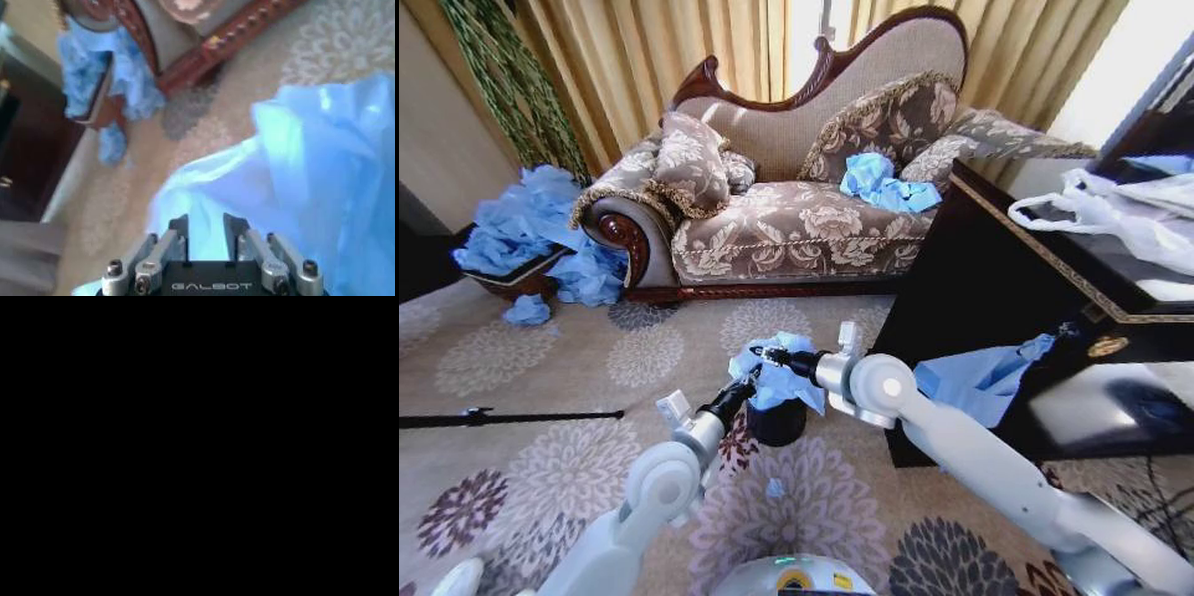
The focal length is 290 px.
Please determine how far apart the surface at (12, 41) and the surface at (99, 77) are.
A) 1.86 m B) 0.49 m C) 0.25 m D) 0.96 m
D
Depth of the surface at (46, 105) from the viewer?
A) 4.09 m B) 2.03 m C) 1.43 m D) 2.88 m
B
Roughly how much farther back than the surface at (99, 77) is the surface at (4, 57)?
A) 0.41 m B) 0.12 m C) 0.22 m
A
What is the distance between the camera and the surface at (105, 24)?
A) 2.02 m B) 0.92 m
B
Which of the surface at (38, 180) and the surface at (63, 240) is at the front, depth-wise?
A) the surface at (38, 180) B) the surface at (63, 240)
B
